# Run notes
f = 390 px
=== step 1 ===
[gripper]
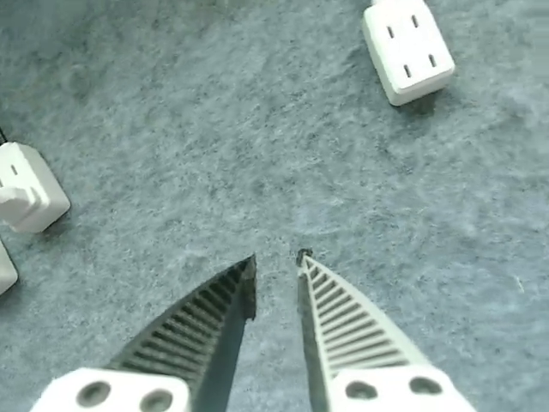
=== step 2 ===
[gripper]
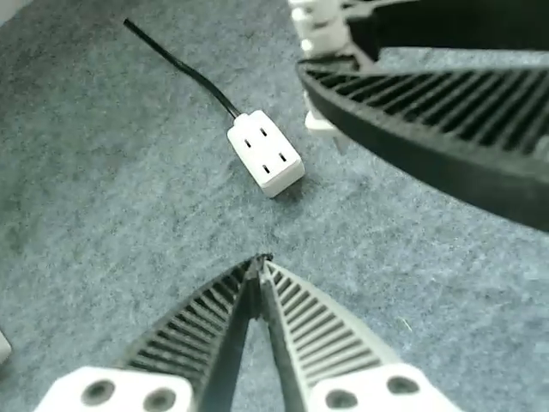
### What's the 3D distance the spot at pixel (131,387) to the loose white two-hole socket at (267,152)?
0.176 m.

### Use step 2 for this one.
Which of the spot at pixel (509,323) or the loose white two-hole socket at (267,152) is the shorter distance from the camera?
The spot at pixel (509,323).

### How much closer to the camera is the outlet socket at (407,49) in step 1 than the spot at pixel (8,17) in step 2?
0.186 m.

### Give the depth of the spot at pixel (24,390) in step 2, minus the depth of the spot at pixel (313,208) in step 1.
0.037 m.

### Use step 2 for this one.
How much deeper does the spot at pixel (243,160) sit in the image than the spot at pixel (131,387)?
0.165 m.

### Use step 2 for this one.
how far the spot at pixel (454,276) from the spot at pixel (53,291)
0.251 m.

